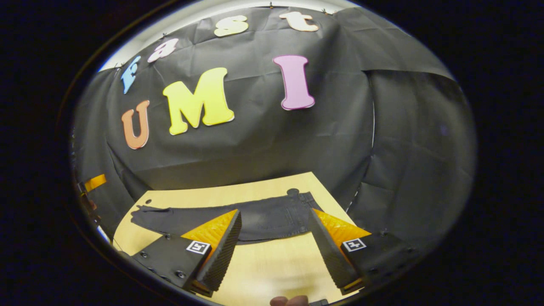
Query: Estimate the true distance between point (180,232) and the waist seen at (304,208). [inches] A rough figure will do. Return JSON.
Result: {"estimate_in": 18}
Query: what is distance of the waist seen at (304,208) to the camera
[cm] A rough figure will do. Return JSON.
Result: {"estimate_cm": 44}
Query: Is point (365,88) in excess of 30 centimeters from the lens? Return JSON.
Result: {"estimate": true}
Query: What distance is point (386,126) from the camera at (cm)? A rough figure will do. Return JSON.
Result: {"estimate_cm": 55}
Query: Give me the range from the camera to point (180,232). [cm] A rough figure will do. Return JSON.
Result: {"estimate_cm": 33}
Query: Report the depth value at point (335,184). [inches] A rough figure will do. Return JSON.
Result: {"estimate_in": 29}
